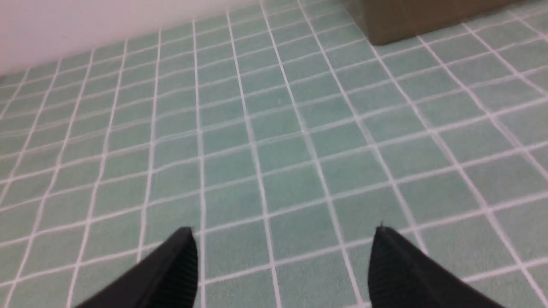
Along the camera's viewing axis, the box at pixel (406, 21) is 38.0 cm out.
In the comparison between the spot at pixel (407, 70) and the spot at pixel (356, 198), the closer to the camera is the spot at pixel (356, 198).
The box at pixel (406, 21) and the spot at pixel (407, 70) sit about 5.3 cm from each other.
